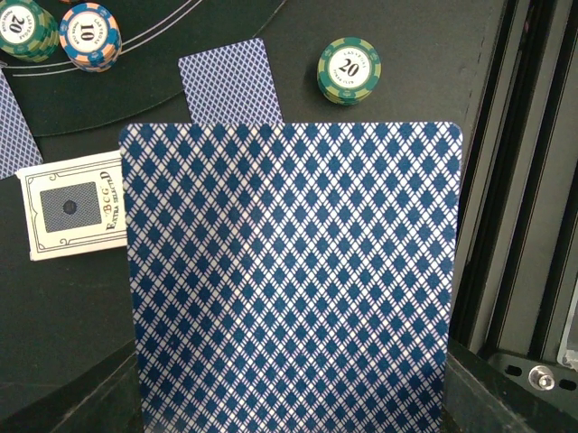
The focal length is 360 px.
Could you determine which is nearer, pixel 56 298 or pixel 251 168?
pixel 251 168

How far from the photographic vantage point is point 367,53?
228mm

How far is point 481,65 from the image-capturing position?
0.797ft

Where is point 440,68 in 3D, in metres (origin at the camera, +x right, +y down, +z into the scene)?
(0.104, -0.104, 0.243)

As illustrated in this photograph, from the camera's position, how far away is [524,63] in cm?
24.4

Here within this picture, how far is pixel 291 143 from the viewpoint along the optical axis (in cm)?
6.6

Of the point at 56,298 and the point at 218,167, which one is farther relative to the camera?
the point at 56,298

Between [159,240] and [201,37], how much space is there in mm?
230

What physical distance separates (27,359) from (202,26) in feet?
0.905

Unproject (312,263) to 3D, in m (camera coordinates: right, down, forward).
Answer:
(0.004, 0.009, 0.068)

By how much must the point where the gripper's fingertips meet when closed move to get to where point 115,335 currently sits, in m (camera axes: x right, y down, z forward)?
(-0.128, 0.052, 0.160)

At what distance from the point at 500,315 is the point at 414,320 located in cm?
21.5

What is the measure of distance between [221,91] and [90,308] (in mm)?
184

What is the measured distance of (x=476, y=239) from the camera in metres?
0.250

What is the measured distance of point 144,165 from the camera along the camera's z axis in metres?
0.065

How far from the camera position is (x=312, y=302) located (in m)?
0.069

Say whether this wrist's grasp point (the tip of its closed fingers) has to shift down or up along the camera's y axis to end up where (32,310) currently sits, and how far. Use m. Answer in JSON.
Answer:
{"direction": "down", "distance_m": 0.035}

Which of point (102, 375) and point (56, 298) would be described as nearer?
point (102, 375)

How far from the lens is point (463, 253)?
0.824 feet

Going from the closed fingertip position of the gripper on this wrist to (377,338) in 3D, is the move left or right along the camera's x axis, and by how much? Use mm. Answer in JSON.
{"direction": "right", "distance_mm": 17}

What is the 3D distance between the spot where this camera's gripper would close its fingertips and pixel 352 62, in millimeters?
192

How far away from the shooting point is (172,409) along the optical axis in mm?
73

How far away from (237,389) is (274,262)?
0.028 metres

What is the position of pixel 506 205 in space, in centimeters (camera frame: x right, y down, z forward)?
(14.9, -0.9, 24.1)
